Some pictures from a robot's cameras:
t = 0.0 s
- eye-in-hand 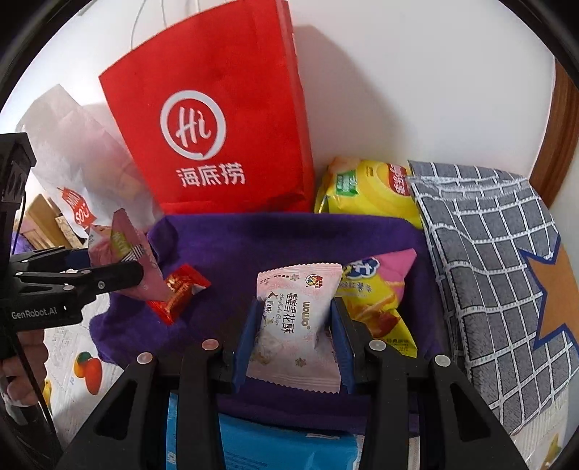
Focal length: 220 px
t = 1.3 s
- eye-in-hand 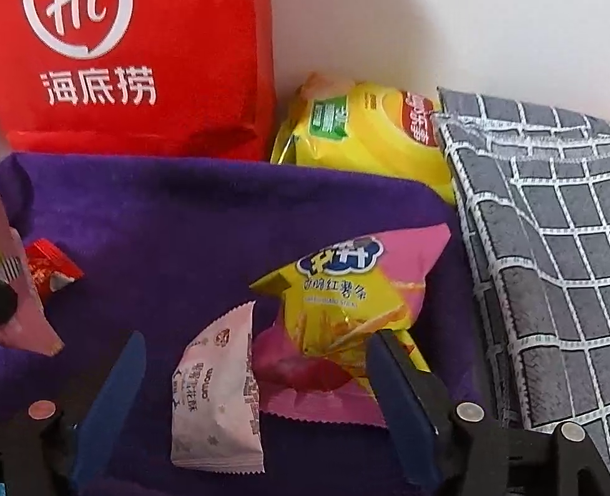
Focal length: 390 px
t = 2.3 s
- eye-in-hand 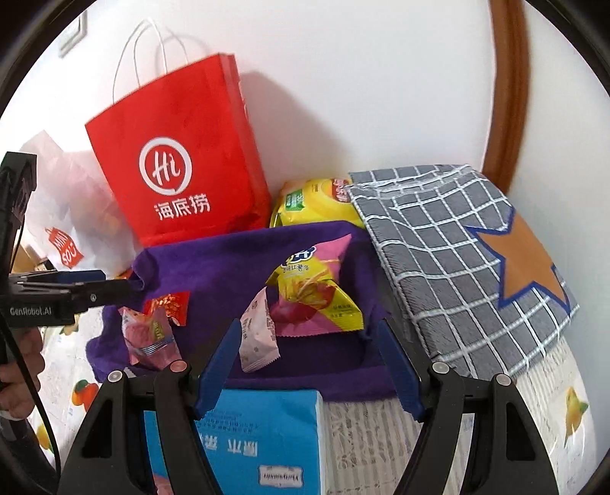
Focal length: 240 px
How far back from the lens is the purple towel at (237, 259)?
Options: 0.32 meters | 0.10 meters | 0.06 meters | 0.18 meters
0.32 meters
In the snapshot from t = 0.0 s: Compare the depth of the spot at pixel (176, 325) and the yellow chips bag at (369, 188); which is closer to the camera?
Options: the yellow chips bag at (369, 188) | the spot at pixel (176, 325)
the spot at pixel (176, 325)
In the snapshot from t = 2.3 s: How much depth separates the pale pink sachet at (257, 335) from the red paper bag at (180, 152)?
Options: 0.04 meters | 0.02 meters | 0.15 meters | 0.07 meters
0.04 meters
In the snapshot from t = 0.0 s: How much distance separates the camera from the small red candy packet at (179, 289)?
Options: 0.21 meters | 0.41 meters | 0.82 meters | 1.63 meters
0.21 meters
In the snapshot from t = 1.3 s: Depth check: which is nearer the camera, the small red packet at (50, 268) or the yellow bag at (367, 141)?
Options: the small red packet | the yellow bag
the small red packet
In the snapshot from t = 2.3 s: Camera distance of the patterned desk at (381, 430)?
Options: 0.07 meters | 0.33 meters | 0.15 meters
0.15 meters
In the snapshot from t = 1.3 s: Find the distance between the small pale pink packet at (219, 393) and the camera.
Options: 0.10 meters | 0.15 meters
0.15 meters
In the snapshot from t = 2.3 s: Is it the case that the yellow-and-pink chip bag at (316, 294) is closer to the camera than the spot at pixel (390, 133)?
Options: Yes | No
Yes
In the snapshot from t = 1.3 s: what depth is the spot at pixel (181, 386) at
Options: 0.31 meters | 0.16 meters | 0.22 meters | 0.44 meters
0.16 meters
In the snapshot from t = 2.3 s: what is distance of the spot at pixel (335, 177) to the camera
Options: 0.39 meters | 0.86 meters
0.39 meters
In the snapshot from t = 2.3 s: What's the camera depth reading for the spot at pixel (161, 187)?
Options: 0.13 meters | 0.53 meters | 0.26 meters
0.26 meters
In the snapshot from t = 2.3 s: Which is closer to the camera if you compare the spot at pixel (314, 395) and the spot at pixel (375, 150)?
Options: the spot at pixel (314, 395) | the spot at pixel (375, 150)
the spot at pixel (314, 395)
